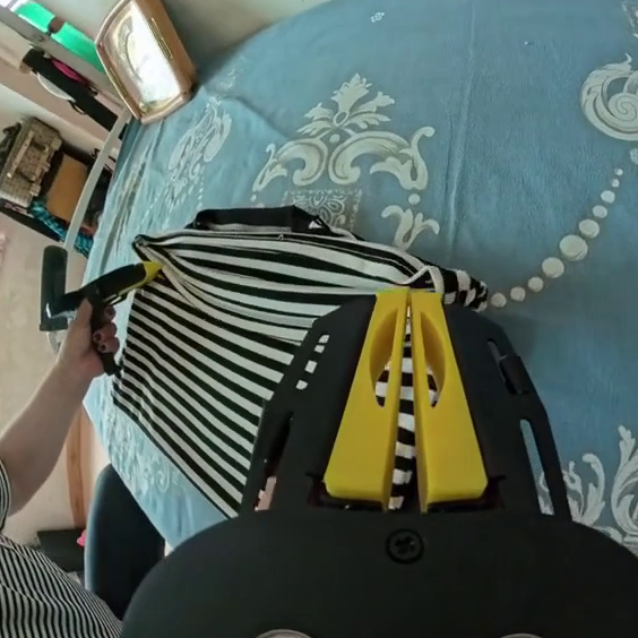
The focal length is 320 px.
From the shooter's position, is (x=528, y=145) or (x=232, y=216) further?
(x=232, y=216)

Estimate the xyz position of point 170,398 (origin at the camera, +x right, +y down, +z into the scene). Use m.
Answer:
(-0.263, 0.136, 0.528)

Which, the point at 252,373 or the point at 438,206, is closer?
the point at 438,206

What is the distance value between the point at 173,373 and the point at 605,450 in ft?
1.939

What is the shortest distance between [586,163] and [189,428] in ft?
2.030

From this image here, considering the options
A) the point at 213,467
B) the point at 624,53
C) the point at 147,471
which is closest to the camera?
the point at 624,53

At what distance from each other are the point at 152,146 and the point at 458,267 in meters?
1.130

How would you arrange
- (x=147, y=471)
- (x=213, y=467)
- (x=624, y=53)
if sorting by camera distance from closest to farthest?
(x=624, y=53), (x=213, y=467), (x=147, y=471)

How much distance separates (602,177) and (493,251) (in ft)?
0.431

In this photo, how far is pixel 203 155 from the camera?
2.167ft

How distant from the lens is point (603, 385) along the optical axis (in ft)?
0.572

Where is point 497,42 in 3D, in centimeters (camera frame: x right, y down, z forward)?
(20.4, -36.2, 26.8)

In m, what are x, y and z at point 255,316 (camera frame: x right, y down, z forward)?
(-0.082, -0.003, 0.409)

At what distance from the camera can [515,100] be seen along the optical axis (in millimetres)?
251

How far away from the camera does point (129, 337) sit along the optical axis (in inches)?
25.15

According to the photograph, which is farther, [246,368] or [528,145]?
[246,368]

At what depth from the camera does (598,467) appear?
164mm

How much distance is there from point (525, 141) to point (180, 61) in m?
1.016

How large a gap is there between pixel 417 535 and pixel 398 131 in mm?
404

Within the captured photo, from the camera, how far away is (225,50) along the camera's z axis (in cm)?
79.3

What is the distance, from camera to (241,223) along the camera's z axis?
0.473 m

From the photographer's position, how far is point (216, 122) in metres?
0.663

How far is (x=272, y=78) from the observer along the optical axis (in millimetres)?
556
